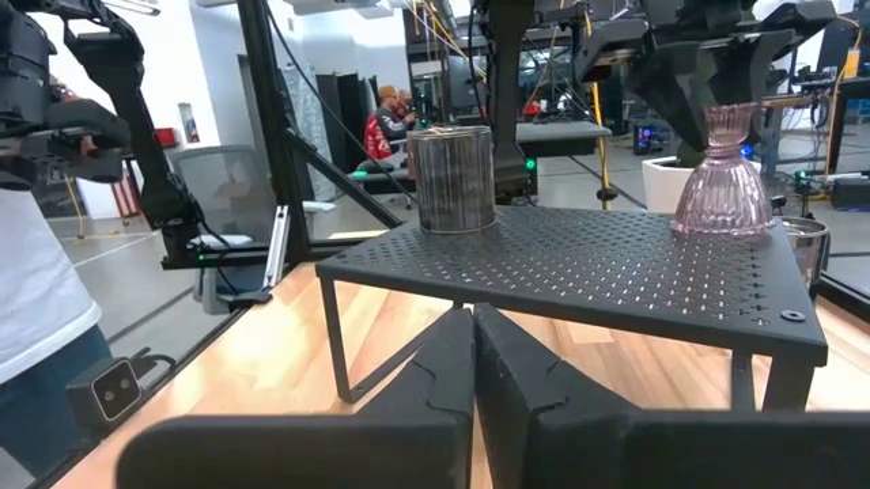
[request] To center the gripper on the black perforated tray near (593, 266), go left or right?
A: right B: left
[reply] A
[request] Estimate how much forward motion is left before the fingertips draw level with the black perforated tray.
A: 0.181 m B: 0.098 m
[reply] A
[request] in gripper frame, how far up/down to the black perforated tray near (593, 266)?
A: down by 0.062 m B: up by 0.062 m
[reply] A
